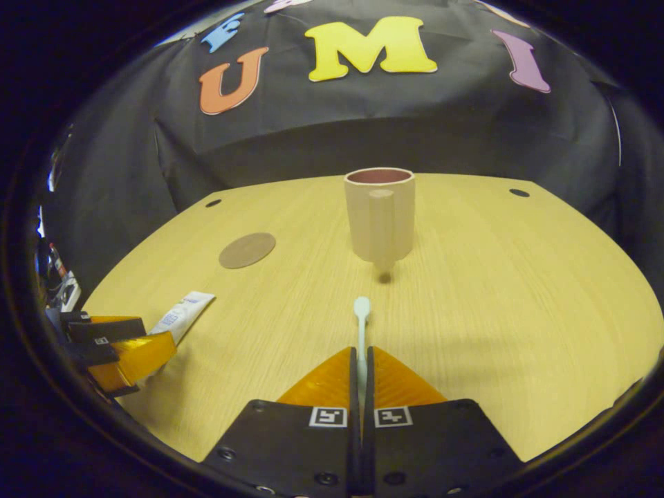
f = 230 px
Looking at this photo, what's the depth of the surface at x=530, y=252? ~21.1 cm
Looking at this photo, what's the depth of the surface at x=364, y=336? ~15.8 cm
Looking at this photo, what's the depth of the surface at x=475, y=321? ~15.8 cm
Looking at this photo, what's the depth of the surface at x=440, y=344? ~15.0 cm
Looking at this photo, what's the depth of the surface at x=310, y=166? ~61.8 cm
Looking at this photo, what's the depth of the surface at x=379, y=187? ~19.9 cm
